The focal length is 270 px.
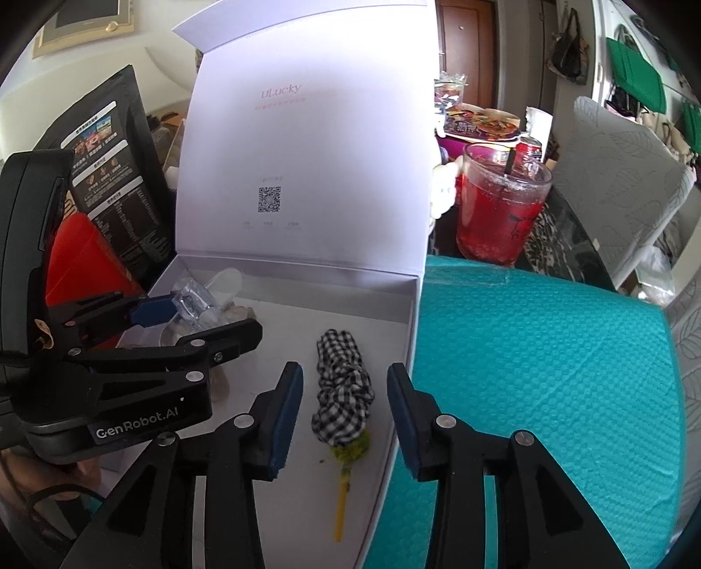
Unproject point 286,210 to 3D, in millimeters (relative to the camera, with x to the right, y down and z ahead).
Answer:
(-40, -61, 177)

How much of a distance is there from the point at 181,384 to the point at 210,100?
0.780ft

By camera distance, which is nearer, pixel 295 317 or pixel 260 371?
pixel 260 371

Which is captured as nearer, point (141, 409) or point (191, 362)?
point (141, 409)

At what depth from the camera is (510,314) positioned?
0.20 metres

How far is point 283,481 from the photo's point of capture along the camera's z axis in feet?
0.47

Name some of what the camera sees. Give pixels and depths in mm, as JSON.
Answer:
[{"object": "yellow stick", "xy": [341, 504], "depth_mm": 131}, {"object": "crumpled black-and-white gingham scrunchie", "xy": [344, 390], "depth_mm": 134}]

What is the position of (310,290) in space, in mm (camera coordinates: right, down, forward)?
(-26, -6, 205)

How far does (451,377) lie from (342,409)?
0.09 m

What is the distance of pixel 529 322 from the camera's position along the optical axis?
0.19m

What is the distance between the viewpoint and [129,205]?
0.709ft

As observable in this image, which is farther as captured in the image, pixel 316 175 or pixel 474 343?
pixel 474 343

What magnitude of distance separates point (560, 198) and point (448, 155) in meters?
0.29

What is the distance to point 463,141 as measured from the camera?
232mm

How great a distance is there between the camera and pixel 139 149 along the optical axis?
0.625ft

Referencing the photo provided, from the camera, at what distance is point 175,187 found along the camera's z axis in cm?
25.1

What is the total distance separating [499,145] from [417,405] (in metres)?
0.26

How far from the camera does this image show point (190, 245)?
0.695ft
